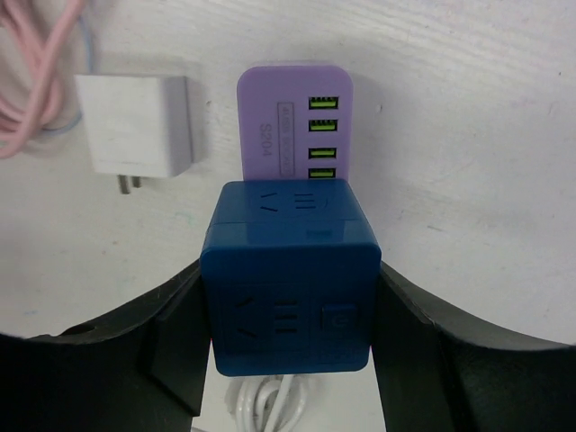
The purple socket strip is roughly forty-seven millimetres across.
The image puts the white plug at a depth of one hundred ninety-one millimetres.
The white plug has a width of fifty-seven millimetres.
